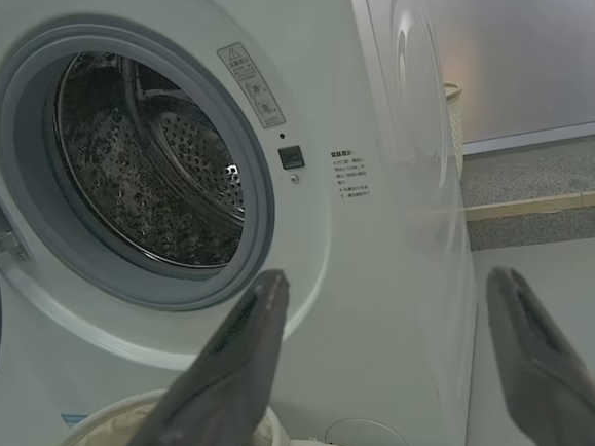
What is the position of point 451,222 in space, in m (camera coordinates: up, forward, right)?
(0.000, 0.691, 0.215)

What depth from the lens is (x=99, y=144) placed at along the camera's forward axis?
822mm

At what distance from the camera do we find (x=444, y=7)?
1.105 m

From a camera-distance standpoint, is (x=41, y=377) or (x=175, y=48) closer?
(x=175, y=48)

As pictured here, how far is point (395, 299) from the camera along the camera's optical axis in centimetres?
48.3

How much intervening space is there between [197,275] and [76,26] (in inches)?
11.95

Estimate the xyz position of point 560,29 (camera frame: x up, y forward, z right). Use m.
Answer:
(0.442, 1.057, 0.591)

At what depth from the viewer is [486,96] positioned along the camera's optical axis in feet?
3.831

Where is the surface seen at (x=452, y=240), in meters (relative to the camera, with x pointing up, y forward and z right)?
(-0.026, 0.693, 0.217)

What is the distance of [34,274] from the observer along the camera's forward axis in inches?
26.39

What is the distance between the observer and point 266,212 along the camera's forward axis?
512 mm

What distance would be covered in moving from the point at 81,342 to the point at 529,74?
1.045 meters

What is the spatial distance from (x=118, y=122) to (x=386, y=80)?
0.571m

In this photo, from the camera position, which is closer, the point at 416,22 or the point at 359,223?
the point at 359,223

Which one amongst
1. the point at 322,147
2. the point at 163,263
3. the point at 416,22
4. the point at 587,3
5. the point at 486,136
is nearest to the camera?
the point at 322,147

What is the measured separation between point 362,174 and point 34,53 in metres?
0.338

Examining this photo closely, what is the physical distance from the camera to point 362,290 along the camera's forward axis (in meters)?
0.492

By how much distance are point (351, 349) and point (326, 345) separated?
28mm

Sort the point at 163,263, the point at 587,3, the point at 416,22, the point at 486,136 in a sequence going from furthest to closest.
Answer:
the point at 486,136, the point at 587,3, the point at 163,263, the point at 416,22

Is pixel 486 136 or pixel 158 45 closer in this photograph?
pixel 158 45

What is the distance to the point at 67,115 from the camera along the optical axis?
2.182 ft

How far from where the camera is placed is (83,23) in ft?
1.609

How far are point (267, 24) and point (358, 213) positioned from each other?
0.175 m
